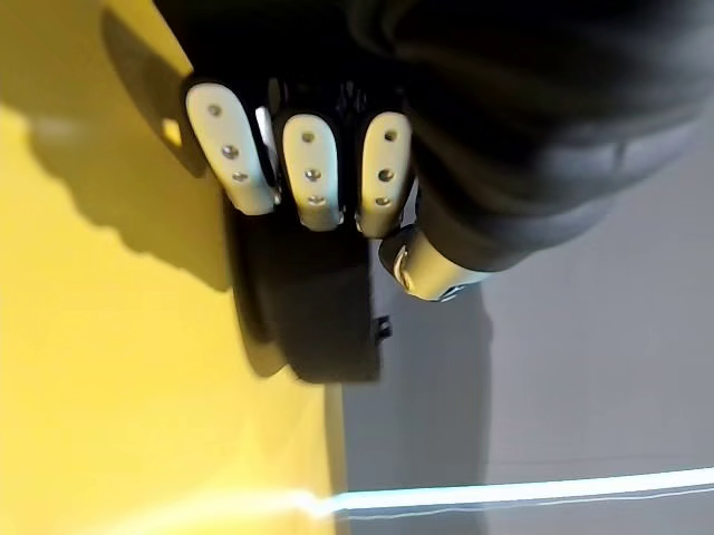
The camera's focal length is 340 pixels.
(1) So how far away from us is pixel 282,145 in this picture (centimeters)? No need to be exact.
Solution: 9
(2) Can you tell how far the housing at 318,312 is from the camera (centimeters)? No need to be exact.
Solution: 13
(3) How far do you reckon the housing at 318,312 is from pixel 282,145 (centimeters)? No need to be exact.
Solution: 6
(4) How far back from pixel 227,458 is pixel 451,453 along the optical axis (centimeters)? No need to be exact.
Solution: 57
